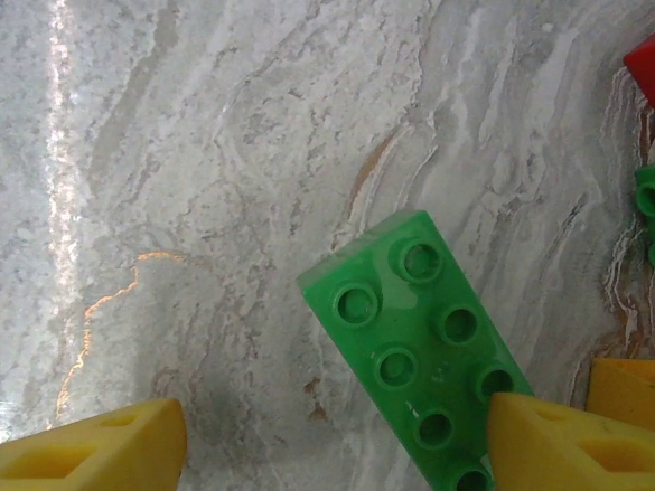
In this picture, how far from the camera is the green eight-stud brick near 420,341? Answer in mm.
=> Roughly 92 millimeters
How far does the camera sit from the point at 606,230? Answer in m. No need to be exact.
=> Roughly 0.12 meters
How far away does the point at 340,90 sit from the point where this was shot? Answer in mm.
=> Roughly 106 millimeters
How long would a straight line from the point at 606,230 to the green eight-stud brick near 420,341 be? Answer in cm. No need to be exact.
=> Roughly 7 centimeters
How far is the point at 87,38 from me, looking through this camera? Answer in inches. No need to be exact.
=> Roughly 4 inches
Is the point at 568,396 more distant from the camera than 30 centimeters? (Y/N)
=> N
